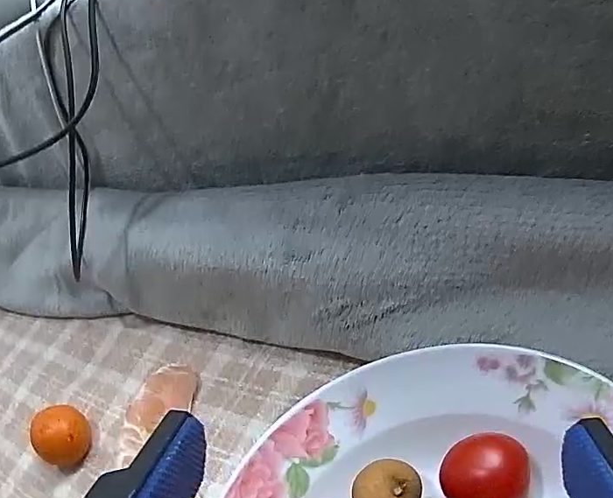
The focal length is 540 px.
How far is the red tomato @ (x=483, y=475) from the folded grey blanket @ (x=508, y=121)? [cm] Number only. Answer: 13.3
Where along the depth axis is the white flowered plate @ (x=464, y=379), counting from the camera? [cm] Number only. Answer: 19.9
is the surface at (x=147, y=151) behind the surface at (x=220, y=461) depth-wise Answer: Yep
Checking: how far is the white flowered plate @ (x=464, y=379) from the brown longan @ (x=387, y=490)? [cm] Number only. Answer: 5.4
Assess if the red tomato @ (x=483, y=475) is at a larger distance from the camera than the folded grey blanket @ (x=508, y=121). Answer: Nope
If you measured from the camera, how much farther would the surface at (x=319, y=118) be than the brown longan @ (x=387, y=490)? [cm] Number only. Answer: 6.4
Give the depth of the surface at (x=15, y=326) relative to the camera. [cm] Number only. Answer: 40.3
